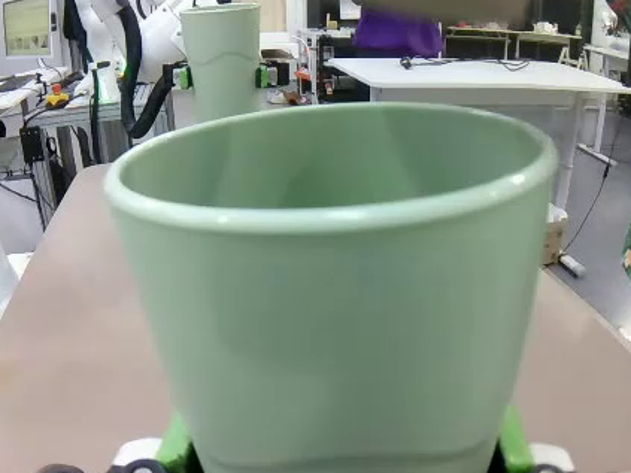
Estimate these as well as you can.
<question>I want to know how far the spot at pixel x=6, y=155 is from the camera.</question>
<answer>Roughly 235.2 cm from the viewpoint.</answer>
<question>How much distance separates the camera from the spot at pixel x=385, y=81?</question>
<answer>Approximately 176.3 cm.</answer>
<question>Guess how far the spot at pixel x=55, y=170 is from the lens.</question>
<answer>Looks like 243.4 cm.</answer>
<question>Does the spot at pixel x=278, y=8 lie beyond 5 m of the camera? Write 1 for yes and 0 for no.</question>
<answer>0</answer>
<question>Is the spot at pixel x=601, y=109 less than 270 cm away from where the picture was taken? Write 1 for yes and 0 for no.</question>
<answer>0</answer>
